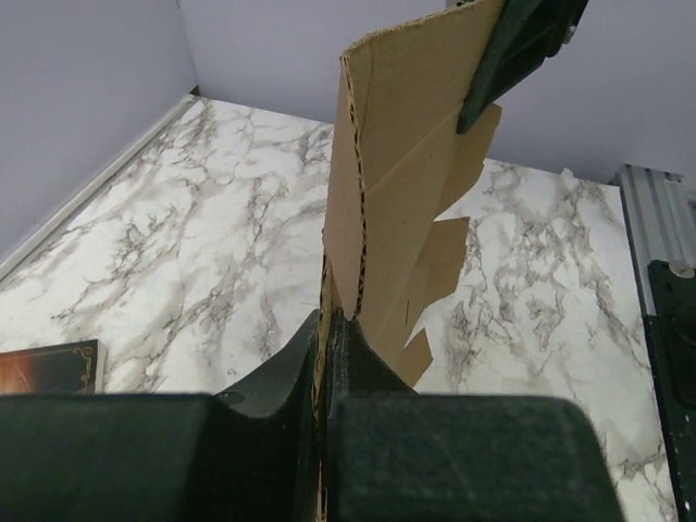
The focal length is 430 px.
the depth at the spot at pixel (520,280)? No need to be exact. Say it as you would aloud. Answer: fifty-two centimetres
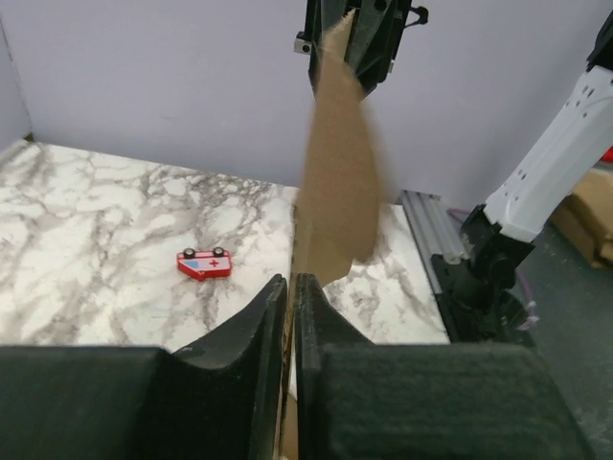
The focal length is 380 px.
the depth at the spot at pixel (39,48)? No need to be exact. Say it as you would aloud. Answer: sixty-three centimetres
